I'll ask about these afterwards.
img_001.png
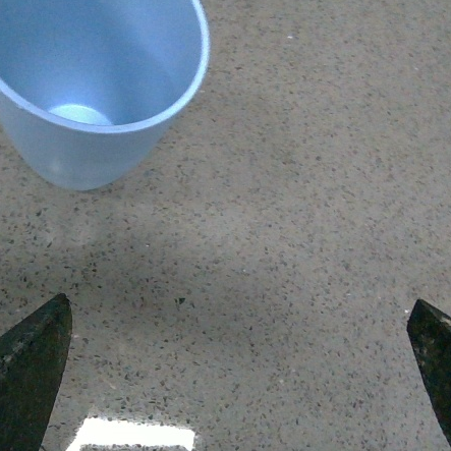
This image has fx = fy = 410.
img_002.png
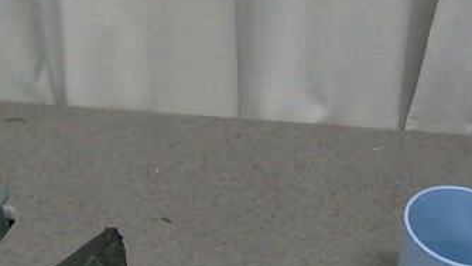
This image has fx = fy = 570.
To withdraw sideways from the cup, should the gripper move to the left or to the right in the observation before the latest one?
right

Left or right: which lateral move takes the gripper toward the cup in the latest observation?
right

